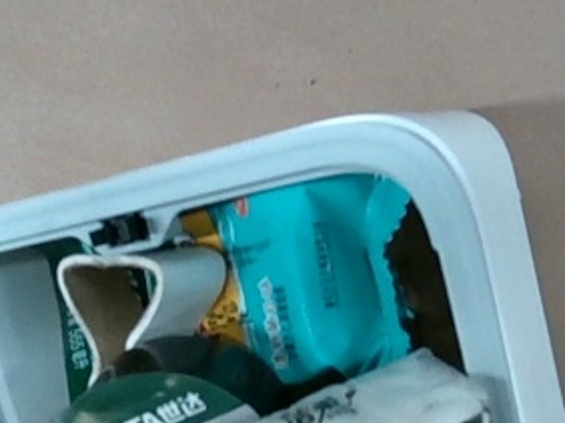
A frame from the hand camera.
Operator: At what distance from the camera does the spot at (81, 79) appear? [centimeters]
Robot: 30.2
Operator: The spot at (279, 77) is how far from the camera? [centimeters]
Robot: 27.1
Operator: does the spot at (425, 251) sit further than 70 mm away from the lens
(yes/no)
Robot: Yes
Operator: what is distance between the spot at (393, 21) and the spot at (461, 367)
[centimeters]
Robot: 13.7
